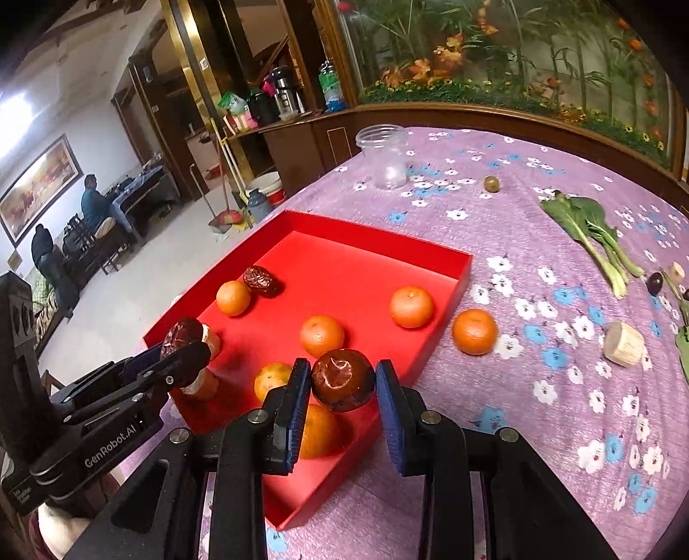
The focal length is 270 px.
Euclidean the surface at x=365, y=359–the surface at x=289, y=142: 63.0 inches
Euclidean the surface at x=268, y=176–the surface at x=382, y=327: 76.8 inches
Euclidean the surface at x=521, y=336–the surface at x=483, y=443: 5.5 inches
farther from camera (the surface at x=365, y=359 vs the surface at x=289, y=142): the surface at x=289, y=142
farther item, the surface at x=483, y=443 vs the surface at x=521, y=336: the surface at x=521, y=336
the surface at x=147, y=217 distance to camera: 117.1 inches
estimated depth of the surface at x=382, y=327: 8.2 inches
